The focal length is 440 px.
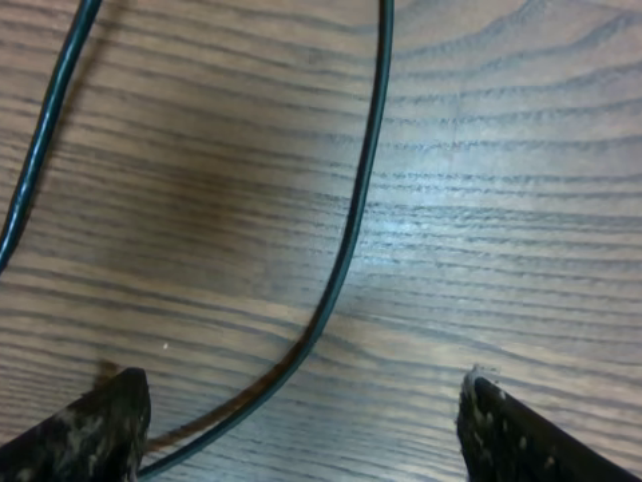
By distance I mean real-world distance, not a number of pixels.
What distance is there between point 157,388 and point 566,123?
0.564ft

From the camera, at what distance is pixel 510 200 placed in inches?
6.05

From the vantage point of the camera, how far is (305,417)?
156mm

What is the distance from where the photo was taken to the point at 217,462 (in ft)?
0.509

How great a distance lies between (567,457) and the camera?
0.202 feet

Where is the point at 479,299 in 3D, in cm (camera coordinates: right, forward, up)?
(5.6, 15.6, -2.1)

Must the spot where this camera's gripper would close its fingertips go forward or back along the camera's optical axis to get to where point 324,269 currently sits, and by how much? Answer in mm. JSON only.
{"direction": "forward", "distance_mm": 57}

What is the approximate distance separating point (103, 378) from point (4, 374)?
0.035m

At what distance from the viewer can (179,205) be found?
14.9cm

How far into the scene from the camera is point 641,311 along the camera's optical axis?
0.521ft

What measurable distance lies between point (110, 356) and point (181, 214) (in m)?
0.056

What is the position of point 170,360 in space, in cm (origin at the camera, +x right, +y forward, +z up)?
(-5.3, 15.2, -4.2)

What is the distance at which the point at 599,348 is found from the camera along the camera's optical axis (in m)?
0.159

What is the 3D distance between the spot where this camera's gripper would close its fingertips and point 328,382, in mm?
62

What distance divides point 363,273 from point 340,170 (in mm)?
37

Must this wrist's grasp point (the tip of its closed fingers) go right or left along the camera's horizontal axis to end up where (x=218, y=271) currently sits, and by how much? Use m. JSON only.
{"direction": "left", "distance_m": 0.032}

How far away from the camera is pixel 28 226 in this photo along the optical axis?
0.481 ft

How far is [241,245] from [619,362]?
143 millimetres

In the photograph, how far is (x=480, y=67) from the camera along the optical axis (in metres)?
0.150

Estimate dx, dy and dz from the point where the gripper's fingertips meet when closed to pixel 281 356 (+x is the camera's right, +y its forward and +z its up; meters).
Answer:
(-0.011, 0.058, -0.007)

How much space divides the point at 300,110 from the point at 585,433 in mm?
156

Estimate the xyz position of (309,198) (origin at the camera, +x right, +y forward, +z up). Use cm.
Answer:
(-0.4, 15.0, 1.5)
